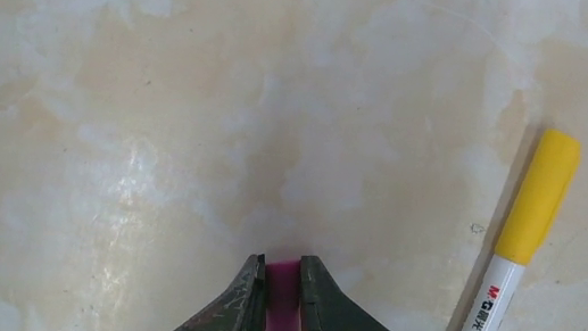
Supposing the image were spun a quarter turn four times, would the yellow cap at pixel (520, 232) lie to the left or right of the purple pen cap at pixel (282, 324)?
right

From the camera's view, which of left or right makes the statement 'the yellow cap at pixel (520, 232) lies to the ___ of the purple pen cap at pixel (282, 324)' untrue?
left

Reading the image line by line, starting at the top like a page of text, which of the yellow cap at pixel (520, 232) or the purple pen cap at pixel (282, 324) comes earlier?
the yellow cap

